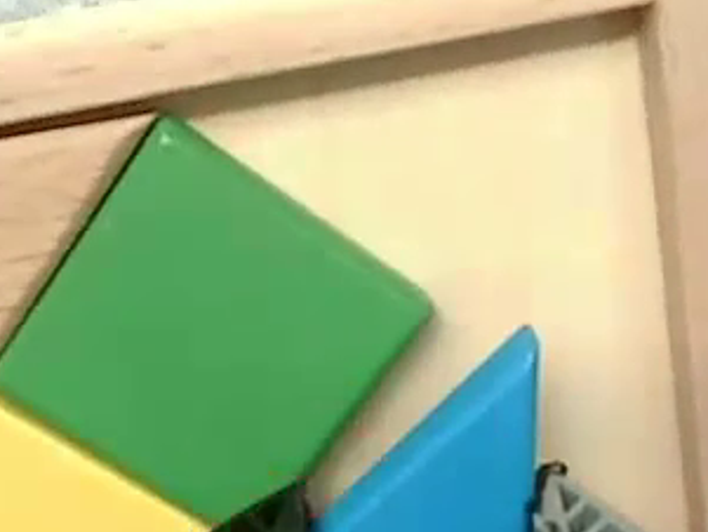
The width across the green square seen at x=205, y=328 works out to 3 cm.
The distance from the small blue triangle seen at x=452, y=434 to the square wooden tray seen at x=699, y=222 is 4 cm.
